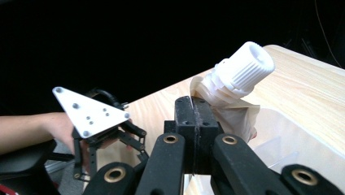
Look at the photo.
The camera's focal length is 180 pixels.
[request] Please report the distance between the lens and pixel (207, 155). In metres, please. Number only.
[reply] 0.079
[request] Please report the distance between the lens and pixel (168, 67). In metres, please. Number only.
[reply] 1.031
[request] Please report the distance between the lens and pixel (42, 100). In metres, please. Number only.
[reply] 0.939
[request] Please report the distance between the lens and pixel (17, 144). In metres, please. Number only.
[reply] 0.347
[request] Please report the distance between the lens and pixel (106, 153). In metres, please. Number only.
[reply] 0.381
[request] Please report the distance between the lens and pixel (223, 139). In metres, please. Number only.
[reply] 0.071
